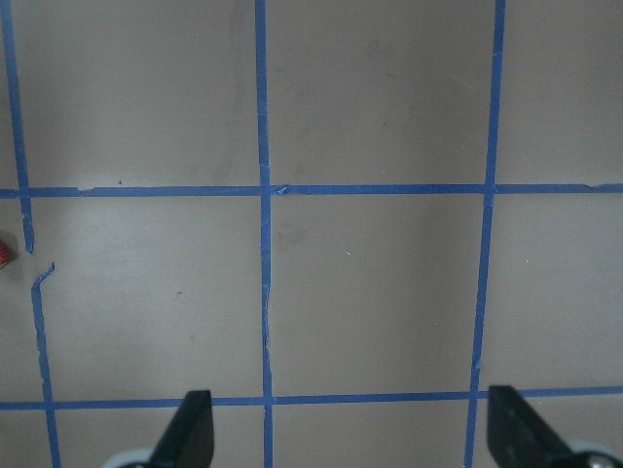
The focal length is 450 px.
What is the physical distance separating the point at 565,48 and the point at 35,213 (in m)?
0.557

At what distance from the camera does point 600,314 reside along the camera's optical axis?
0.506 metres

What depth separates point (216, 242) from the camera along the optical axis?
0.472 m

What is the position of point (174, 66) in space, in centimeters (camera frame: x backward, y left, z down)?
(-43.6, 13.3, -16.3)

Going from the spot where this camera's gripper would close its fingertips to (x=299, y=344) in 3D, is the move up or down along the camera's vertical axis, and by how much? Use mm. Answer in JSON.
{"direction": "down", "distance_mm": 62}

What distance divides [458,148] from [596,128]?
0.475ft

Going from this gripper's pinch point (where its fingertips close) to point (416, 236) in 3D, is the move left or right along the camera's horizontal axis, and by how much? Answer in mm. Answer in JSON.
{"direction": "right", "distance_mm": 97}

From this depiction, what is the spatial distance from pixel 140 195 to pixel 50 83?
0.134m

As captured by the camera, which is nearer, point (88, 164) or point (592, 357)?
point (88, 164)

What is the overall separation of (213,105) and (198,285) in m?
0.185

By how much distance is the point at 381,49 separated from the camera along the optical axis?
0.441 m

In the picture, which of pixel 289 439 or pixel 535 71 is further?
pixel 289 439

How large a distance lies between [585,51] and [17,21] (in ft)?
1.810

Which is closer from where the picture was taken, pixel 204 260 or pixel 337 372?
pixel 204 260

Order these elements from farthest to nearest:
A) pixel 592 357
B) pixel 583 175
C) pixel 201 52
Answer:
pixel 592 357 → pixel 583 175 → pixel 201 52

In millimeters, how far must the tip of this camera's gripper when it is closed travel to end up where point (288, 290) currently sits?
327

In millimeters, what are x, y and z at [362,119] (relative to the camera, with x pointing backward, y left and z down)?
(-454, -50, -116)

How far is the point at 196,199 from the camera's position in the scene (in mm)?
462

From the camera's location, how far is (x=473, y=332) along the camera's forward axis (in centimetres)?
50.4

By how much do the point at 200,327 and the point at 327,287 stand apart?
144mm

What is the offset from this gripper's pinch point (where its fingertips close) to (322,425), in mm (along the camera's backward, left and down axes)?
(-358, 1, 160)

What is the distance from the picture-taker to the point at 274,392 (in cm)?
50.7

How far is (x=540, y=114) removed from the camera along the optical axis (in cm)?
46.1

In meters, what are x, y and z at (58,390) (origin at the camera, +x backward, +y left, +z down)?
(-0.495, 0.279, 0.170)

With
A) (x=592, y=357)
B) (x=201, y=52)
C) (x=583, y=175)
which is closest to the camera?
(x=201, y=52)

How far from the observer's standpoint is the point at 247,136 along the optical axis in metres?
0.452

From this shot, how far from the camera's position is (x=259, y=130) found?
452mm
